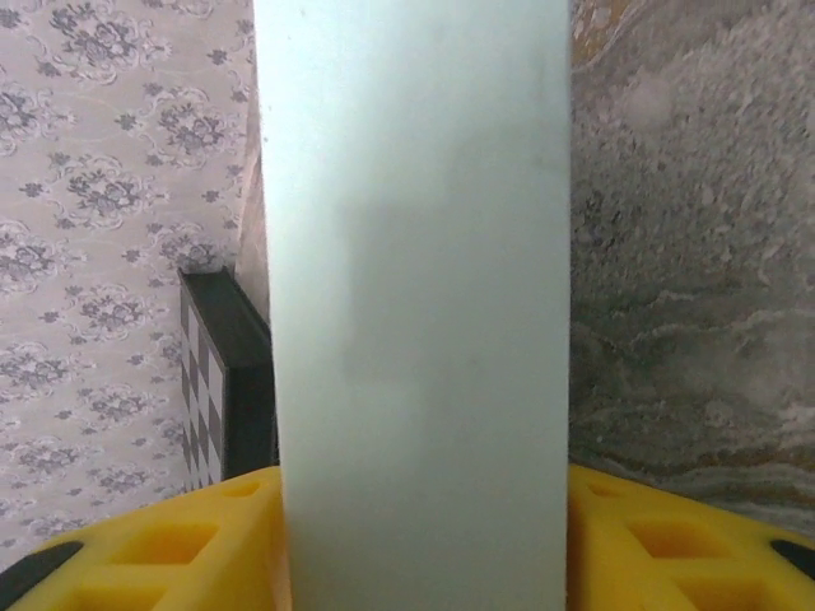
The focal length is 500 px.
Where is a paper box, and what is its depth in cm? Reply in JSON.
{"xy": [420, 320], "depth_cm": 6.6}
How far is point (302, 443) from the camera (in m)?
0.069
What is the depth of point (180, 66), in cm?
37.9
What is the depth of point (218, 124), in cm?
41.4
